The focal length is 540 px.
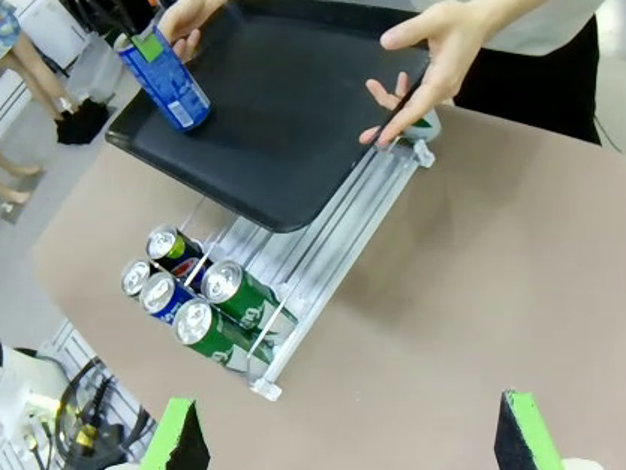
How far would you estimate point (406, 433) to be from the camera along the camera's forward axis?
1.797ft

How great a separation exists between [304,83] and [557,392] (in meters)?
0.442

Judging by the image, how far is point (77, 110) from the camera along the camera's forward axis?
3.052 m

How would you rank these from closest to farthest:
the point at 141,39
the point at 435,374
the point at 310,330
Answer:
the point at 141,39 → the point at 435,374 → the point at 310,330

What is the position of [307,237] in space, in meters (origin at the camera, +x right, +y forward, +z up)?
(-0.007, 0.740, -0.003)

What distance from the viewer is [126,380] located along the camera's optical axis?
76.4cm

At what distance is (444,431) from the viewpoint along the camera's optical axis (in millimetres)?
531

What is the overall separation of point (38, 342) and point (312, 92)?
2351mm

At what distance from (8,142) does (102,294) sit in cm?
368.9

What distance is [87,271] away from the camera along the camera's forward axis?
0.937 meters

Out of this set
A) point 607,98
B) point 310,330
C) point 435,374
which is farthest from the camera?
point 607,98

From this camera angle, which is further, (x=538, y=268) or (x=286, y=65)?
(x=286, y=65)

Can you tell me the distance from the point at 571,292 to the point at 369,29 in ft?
1.246

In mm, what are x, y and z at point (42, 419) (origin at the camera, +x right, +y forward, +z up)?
(-537, 942, -358)

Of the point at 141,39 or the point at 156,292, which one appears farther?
the point at 156,292

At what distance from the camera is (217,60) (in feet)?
2.377

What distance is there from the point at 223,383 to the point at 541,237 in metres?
0.435

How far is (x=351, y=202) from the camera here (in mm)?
735

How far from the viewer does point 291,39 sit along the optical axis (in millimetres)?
681

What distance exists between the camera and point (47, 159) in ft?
10.821

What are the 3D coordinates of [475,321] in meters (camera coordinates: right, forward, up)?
(0.178, 0.578, -0.095)

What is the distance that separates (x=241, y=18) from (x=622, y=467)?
2.449ft

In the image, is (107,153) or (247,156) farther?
(107,153)
